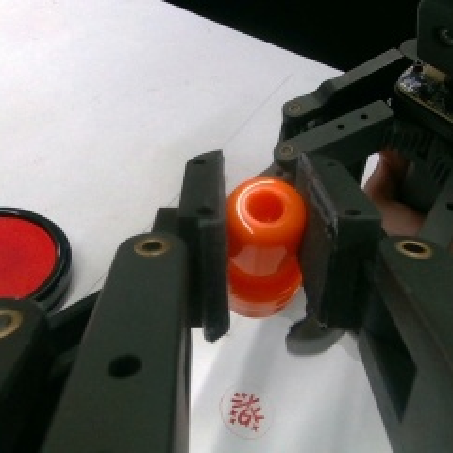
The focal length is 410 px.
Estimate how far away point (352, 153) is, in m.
0.167
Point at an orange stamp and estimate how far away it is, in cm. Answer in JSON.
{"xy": [265, 248], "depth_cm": 9.3}
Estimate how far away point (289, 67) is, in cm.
44.5
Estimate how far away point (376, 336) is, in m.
0.078
